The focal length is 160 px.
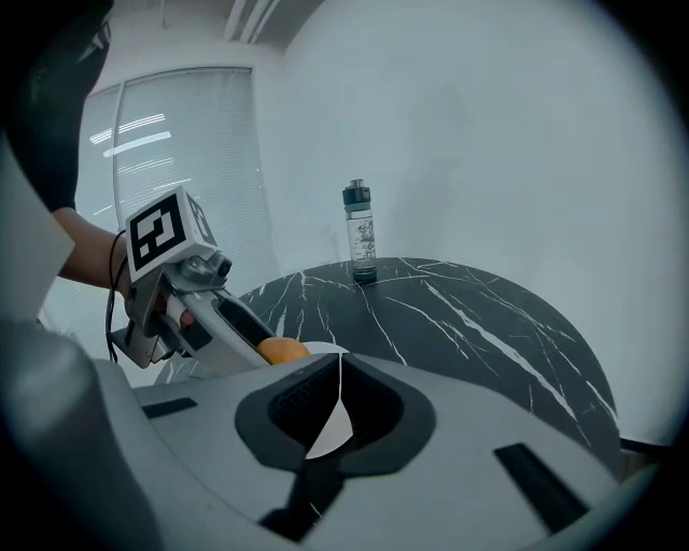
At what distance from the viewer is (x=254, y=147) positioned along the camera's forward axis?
978mm

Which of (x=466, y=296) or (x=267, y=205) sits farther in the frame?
(x=267, y=205)

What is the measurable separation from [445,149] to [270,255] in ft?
4.292

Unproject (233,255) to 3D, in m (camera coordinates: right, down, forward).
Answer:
(-0.845, -0.138, 1.097)

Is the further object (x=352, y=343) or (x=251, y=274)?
(x=251, y=274)

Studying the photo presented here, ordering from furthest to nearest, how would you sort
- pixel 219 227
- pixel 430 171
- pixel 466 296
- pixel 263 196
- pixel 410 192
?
pixel 263 196 → pixel 219 227 → pixel 410 192 → pixel 430 171 → pixel 466 296

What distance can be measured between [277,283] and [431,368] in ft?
1.597

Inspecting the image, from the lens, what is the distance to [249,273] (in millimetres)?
1201

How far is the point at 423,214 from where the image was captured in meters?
0.578

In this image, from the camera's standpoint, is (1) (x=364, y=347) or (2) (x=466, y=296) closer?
(1) (x=364, y=347)

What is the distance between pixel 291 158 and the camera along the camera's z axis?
3.310ft

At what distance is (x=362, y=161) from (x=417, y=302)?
27.92 inches

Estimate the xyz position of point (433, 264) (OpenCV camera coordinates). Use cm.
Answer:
(29.0, -3.1, 48.9)

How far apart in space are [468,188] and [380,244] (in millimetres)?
435

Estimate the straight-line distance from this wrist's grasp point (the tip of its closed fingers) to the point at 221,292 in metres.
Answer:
0.140

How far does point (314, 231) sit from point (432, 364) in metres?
1.038

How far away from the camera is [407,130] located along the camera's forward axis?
1.600ft

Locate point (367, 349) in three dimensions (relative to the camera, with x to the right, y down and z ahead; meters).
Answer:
(0.035, 0.111, 0.225)

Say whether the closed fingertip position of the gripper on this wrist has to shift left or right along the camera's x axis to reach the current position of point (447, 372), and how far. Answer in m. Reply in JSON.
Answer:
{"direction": "right", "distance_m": 0.136}

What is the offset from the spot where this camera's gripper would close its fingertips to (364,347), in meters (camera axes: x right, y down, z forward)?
(0.037, 0.057, 0.123)

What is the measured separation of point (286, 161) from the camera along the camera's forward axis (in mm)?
1043

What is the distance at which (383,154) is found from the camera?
1.972 ft

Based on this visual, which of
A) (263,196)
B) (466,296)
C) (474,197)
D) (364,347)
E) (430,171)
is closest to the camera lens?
(364,347)

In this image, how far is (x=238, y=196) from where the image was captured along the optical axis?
1.017 meters

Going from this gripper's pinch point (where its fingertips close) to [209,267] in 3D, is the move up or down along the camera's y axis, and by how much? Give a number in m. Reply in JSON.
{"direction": "up", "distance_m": 0.059}

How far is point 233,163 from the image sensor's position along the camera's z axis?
3.025ft

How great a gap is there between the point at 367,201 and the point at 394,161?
38.3cm
